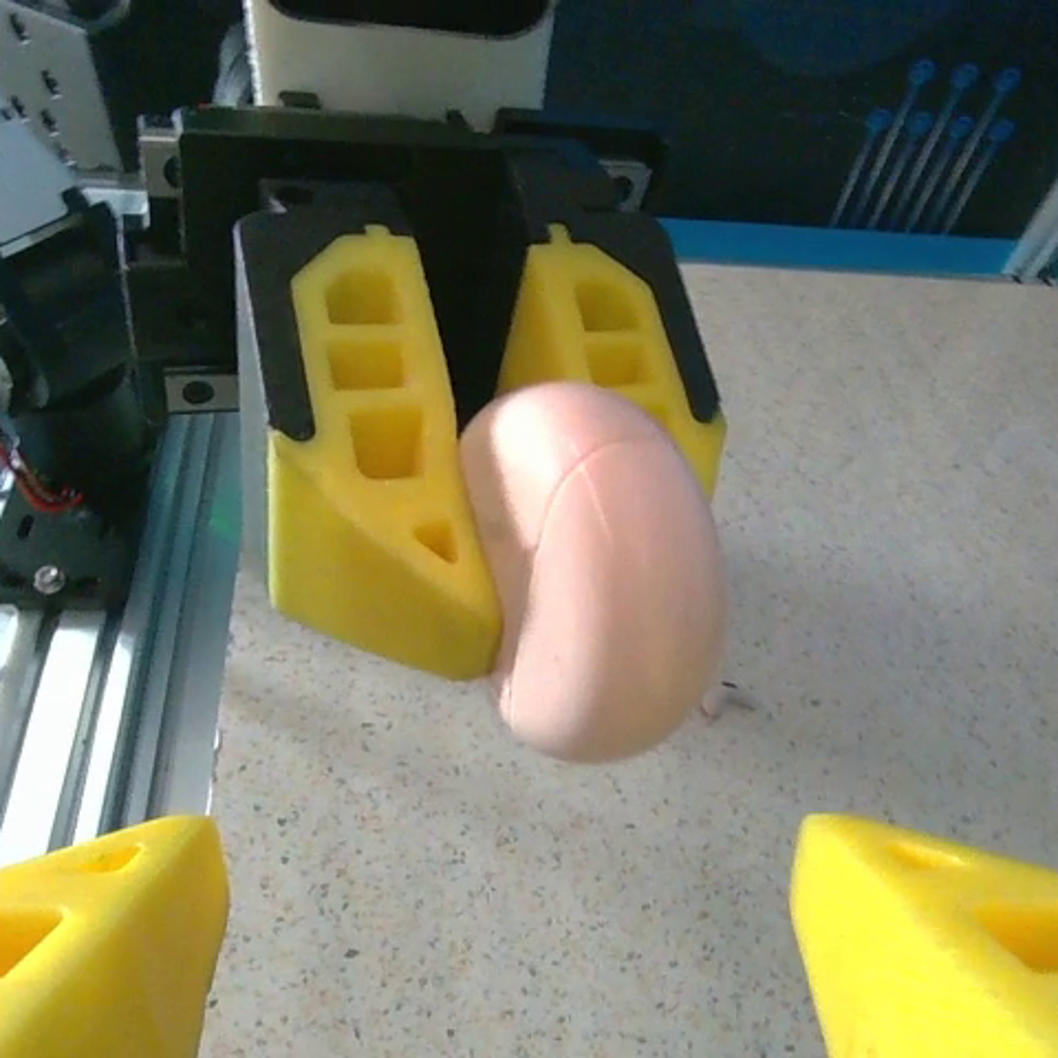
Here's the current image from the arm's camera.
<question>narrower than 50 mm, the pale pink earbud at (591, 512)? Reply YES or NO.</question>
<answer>YES.</answer>
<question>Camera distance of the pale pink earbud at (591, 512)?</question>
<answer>It's about 0.093 m away.</answer>
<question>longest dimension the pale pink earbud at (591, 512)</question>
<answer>I'd say 0.045 m.</answer>
